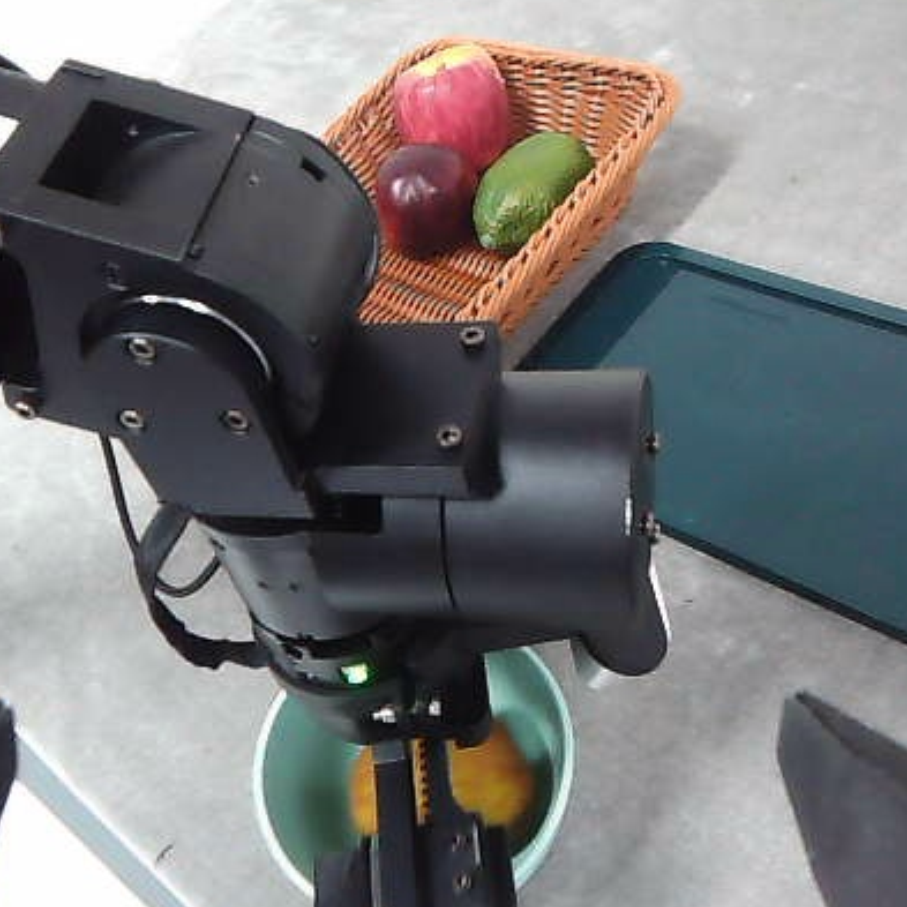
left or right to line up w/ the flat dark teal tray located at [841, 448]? Right
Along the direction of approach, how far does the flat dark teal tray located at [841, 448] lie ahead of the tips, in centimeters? About 34.0 centimeters
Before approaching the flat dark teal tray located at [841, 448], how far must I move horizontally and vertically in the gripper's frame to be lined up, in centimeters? Right by 20.0 centimeters and down by 8.5 centimeters
